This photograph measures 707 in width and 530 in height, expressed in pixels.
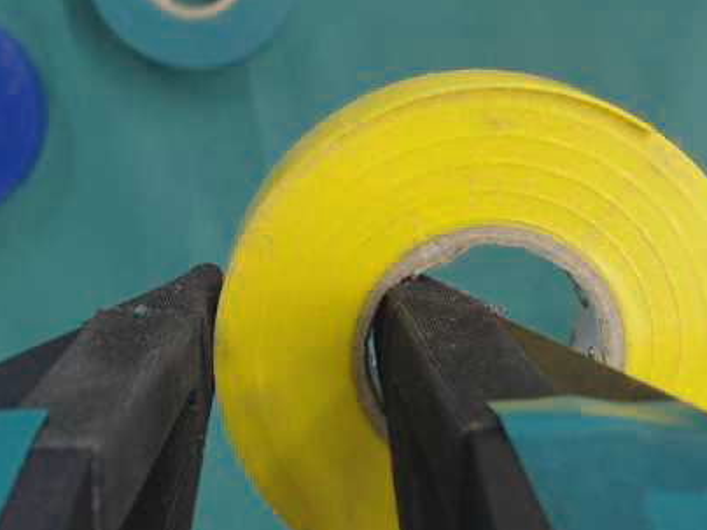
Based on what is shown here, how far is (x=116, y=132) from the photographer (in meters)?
0.39

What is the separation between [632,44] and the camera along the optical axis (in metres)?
0.39

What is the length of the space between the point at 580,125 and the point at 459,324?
3.0 cm

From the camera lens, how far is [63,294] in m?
0.39

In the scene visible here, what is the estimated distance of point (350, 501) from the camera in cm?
15.2

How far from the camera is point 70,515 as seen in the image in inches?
3.32

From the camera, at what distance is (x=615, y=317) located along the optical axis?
5.69 inches

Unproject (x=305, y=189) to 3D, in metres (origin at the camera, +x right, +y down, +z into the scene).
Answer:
(-0.006, -0.010, 0.142)

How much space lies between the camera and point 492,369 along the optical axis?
0.367ft

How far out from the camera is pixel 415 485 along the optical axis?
0.400 feet

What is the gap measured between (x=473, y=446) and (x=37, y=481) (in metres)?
0.04

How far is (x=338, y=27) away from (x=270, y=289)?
0.842 ft

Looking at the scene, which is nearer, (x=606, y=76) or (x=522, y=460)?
(x=522, y=460)

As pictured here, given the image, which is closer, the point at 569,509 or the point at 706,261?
the point at 569,509

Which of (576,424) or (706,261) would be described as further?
(706,261)

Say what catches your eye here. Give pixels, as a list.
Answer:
- yellow tape roll [492, 289]

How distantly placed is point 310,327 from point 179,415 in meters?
0.02

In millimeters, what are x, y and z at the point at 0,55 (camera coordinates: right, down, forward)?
(-117, -70, 362)
